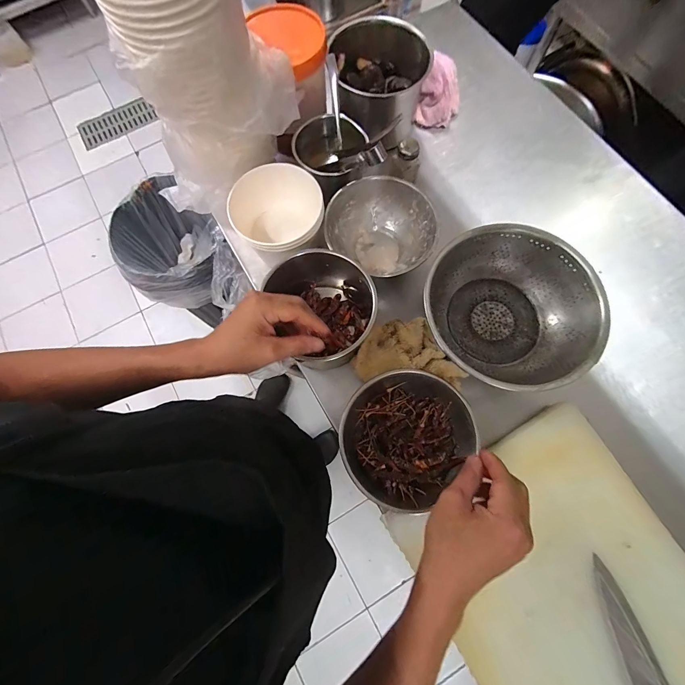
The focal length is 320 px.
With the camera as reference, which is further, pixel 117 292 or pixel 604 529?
pixel 117 292

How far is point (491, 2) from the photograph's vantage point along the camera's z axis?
0.851 metres

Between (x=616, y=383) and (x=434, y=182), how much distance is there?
447 mm

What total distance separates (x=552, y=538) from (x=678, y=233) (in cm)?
54.4

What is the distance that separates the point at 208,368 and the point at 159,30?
0.339m

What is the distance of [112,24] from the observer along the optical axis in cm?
32.9

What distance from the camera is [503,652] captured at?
394 millimetres

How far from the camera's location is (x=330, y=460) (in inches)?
50.11

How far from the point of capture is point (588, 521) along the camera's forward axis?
405 mm

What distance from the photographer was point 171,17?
30.8cm

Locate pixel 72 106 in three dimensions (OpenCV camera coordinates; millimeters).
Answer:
(-1606, -1405, 1893)

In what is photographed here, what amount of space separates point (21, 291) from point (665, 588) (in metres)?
2.423

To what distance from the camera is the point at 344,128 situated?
1.901 ft

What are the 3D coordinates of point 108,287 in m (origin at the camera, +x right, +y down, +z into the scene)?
(-1.161, -0.271, 1.578)

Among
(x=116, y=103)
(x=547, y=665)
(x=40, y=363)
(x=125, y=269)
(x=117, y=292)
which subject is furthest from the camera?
(x=116, y=103)

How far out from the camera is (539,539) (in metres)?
0.399

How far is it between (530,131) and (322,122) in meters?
0.409

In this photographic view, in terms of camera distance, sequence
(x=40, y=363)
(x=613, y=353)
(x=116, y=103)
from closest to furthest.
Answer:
(x=40, y=363), (x=613, y=353), (x=116, y=103)

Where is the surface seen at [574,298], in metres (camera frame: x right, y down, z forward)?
(0.322, -0.061, 0.442)

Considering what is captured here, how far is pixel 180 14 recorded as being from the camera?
308 millimetres

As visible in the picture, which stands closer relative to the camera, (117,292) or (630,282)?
(630,282)

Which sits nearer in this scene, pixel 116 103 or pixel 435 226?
pixel 435 226

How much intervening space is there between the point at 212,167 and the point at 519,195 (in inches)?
20.76
